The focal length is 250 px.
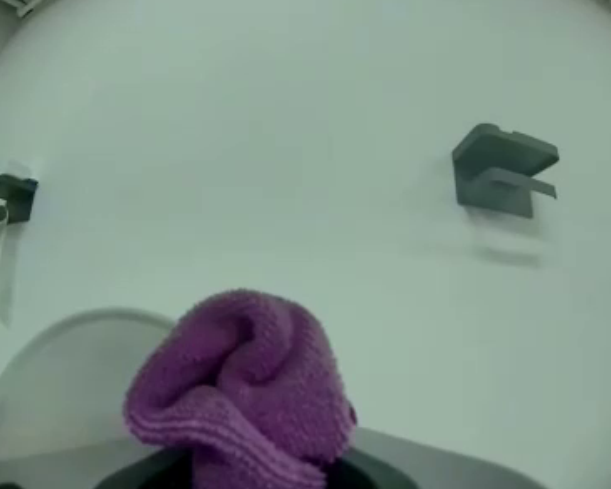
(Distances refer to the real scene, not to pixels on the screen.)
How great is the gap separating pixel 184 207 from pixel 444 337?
0.49 m

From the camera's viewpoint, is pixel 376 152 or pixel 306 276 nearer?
pixel 306 276

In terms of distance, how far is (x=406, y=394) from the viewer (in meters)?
0.35

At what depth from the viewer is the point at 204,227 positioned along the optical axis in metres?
0.41

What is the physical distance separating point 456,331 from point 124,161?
27.47 inches

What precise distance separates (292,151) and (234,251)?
0.661ft

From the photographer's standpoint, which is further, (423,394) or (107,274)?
(107,274)

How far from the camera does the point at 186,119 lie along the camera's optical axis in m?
0.47

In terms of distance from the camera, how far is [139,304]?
380mm

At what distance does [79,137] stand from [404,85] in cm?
74.6

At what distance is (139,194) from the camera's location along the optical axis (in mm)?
428

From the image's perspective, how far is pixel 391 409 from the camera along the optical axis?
1.118 feet

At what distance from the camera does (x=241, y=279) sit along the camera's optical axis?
389 millimetres

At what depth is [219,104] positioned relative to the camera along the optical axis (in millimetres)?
471

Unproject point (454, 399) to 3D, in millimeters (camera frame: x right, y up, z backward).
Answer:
(254, -236, -343)

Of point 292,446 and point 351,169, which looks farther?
point 351,169

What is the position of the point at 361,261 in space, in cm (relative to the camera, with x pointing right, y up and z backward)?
(8.7, -2.5, -39.5)
